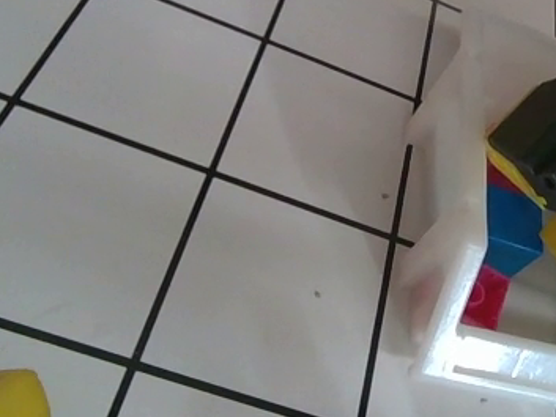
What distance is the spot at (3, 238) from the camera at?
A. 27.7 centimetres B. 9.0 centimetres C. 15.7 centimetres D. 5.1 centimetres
A. 27.7 centimetres
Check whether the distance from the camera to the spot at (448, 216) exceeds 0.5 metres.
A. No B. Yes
A. No
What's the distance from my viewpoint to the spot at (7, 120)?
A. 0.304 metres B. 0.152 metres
A. 0.304 metres
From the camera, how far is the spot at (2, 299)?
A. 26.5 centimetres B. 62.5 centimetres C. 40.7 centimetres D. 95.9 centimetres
A. 26.5 centimetres
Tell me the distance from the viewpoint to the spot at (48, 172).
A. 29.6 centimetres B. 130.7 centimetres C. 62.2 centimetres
A. 29.6 centimetres
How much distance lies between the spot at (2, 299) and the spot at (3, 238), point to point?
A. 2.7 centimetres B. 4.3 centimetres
A. 2.7 centimetres
